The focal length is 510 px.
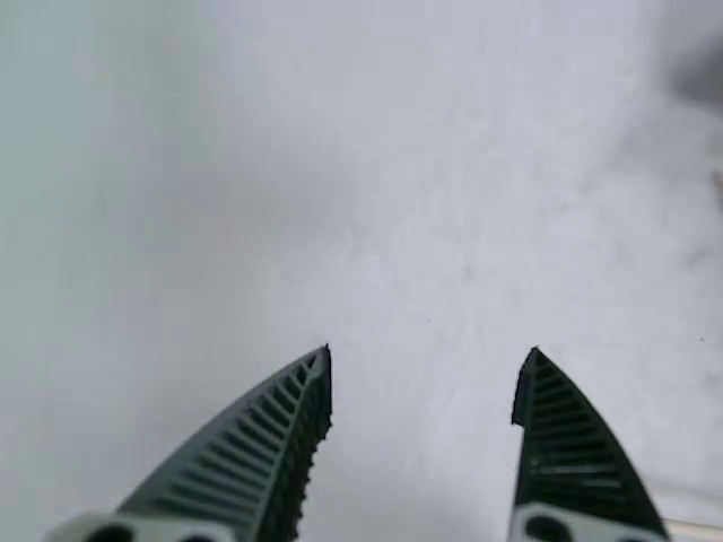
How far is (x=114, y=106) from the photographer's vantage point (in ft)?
0.829

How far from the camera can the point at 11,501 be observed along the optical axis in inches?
10.28

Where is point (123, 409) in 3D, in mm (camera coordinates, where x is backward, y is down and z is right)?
(-249, 67, -116)

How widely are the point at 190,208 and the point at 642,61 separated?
20.9 cm

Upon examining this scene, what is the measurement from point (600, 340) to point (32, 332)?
10.58 inches

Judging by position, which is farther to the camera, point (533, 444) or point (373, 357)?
point (373, 357)

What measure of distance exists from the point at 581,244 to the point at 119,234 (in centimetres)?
21.4

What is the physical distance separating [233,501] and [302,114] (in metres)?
0.190

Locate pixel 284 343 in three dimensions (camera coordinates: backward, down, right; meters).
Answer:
(-0.236, 0.033, -0.036)

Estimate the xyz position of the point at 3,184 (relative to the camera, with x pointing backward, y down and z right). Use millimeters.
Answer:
(-263, -45, -184)

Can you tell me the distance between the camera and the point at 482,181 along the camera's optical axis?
221mm

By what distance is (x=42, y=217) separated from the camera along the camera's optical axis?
0.848ft

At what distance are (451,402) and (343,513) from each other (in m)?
0.070

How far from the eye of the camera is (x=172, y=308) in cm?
24.6

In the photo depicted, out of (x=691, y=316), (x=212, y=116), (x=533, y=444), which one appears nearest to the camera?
(x=533, y=444)

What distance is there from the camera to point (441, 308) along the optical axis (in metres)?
0.223

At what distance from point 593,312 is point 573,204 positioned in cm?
4.5

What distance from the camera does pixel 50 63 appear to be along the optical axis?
0.853 feet

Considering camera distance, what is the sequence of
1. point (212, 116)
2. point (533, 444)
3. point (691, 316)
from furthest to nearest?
point (212, 116) → point (691, 316) → point (533, 444)

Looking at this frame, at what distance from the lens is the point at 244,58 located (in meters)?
0.243

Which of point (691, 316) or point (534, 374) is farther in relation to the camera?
point (691, 316)

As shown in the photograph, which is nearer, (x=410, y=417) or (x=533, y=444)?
(x=533, y=444)

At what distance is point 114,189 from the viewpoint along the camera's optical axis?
252 millimetres
